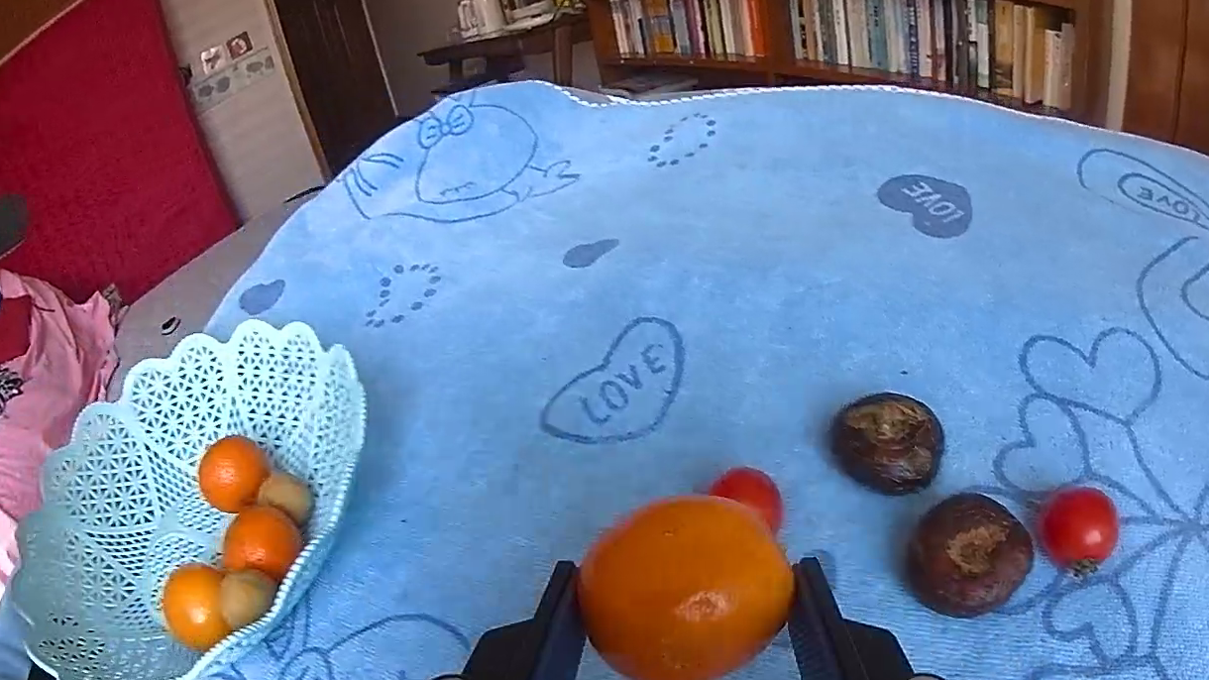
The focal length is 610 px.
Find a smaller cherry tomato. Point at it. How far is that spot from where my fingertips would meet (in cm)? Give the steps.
Where the fingertips would meet: at (691, 588), depth ≈ 12.9 cm
Smaller cherry tomato: at (761, 488), depth ≈ 19.9 cm
Forward = object depth − fingertip depth = 19.9 − 12.9 = 7.0 cm
Right of the fingertips ≈ 2.3 cm
Down from the fingertips ≈ -1.4 cm
Straight-line distance = √(forward² + right² + down²) = √(7.0² + 2.3² + (-1.4)²) = 7.5 cm
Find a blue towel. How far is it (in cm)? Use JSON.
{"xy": [585, 309], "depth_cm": 31.5}
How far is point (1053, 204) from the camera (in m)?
0.33
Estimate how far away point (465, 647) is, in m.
0.19
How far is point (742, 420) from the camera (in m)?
0.25
